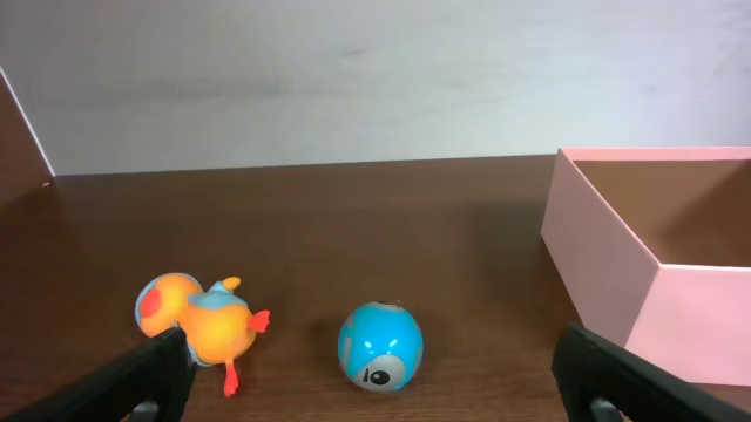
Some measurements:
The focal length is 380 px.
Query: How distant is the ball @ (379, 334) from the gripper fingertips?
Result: Around 15.5 cm to the ball @ (379, 334).
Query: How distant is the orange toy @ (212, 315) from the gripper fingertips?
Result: Around 21.7 cm to the orange toy @ (212, 315).
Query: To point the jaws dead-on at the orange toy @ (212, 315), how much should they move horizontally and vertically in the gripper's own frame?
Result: It's 11.8 cm to the left and 11.5 cm down.
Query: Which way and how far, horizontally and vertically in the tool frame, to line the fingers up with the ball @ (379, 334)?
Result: To line the gripper up with the ball @ (379, 334) in its own frame, it should move 0.2 cm to the right and 10.6 cm down.
